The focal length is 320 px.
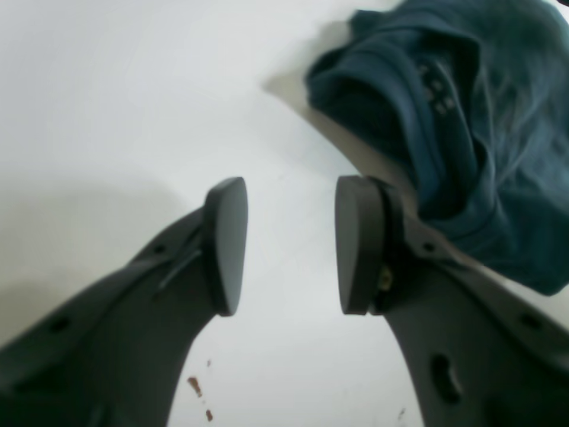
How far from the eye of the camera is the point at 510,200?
200 mm

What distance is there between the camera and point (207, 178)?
0.17 metres

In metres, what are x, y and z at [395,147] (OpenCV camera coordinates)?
(0.069, -0.041, 0.198)

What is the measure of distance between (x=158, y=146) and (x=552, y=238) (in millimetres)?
245

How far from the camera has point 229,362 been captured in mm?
165

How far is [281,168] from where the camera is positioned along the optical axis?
18.7 cm

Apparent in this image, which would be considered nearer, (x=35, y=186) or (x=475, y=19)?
(x=35, y=186)

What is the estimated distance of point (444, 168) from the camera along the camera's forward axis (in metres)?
0.19

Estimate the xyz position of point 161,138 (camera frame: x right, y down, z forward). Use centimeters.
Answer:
(-6.4, -3.9, 17.3)

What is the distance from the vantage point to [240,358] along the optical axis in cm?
16.7

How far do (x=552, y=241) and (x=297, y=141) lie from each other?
176 mm

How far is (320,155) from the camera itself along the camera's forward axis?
0.20 metres

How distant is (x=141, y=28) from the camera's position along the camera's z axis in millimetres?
180

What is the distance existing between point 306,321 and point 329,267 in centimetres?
3.2

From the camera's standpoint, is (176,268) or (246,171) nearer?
(176,268)

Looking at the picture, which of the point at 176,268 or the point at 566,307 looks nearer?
the point at 176,268

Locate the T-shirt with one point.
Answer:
(508,149)

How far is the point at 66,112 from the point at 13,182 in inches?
1.61
